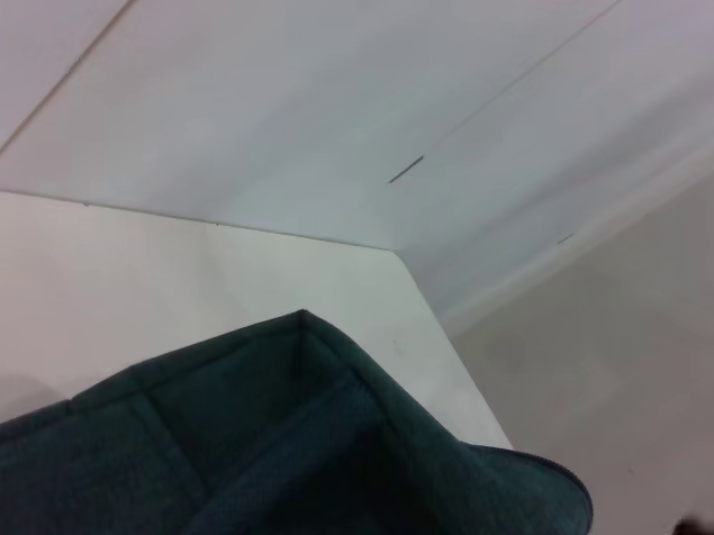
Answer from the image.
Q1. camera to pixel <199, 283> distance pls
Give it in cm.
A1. 52.9 cm, roughly.

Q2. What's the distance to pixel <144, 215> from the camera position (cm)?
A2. Close to 52.4 cm.

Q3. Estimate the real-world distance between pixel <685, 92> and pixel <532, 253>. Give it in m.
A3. ~0.446 m

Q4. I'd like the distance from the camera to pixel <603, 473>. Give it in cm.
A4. Close to 144.3 cm.

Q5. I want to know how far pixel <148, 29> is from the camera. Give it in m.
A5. The depth is 0.360 m.

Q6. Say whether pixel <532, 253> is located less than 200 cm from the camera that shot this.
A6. yes

